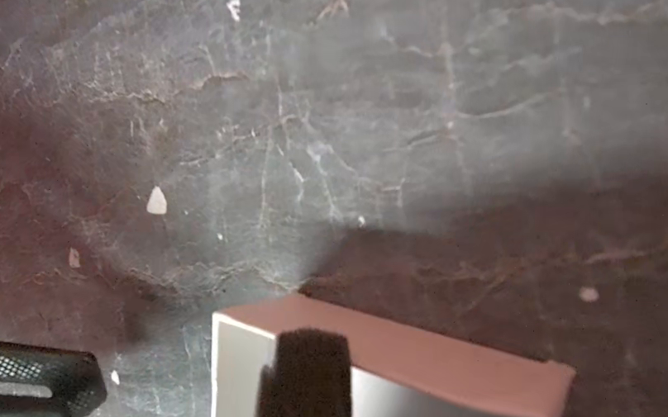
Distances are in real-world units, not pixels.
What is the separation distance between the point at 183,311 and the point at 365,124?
0.081 m

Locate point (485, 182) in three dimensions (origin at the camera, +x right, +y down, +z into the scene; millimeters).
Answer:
(33, -5, 128)

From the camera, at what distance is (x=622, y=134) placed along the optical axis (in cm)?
11.5

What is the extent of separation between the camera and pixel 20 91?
21.2cm

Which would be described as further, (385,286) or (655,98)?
(385,286)

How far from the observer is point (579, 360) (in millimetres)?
118

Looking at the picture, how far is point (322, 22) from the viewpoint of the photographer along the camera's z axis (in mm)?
148

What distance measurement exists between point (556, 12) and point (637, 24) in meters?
0.015

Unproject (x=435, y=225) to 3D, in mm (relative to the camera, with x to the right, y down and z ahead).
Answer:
(23, 4, 133)

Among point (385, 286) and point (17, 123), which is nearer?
point (385, 286)

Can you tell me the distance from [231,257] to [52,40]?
10.5 cm

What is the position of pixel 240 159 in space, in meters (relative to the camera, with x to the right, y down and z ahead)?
(-0.027, -0.012, 0.161)

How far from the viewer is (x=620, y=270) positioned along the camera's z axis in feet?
0.376

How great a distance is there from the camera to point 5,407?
12.1 cm

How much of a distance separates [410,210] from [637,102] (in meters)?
0.049

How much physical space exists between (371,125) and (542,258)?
5.0cm

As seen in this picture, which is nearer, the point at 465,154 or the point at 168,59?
the point at 465,154

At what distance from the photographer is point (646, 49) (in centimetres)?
11.4

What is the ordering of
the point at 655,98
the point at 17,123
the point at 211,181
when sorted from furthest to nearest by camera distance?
1. the point at 17,123
2. the point at 211,181
3. the point at 655,98

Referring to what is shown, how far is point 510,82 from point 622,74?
2.1cm

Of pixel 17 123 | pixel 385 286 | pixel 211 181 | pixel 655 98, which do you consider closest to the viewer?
pixel 655 98

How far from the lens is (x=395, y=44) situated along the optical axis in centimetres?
13.8

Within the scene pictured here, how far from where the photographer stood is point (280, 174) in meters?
0.155
